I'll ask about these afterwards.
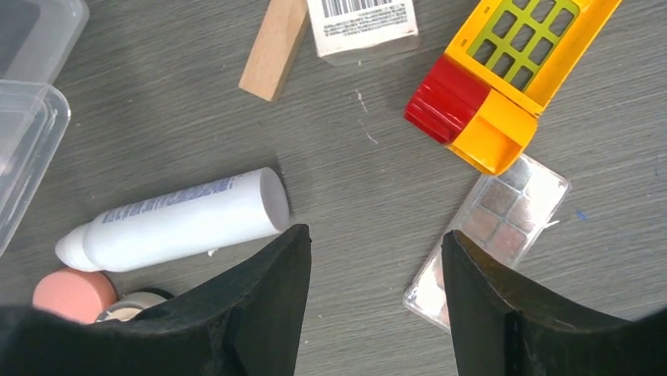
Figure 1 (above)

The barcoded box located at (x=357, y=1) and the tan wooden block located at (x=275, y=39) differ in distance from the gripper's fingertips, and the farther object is the tan wooden block.
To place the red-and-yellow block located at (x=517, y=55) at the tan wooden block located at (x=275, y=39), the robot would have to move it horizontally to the left in the image.
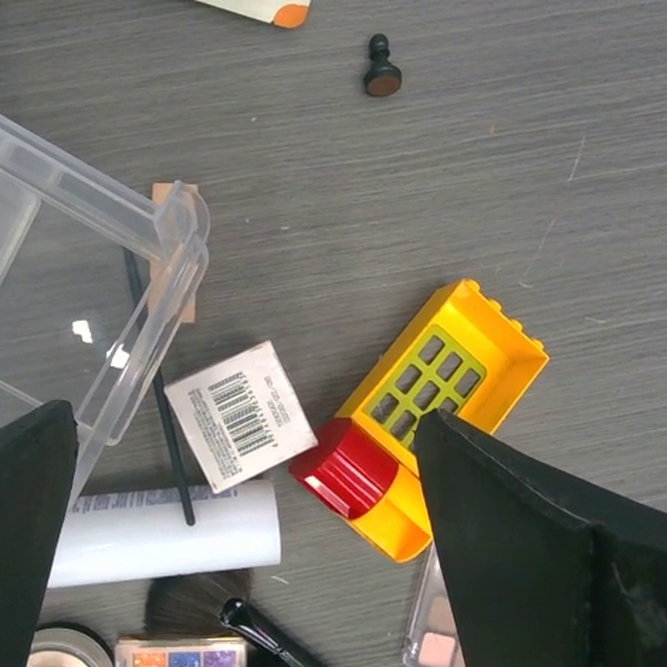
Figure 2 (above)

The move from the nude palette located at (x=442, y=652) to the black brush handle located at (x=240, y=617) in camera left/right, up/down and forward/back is 0.114m left, 0.025m up and 0.012m back.
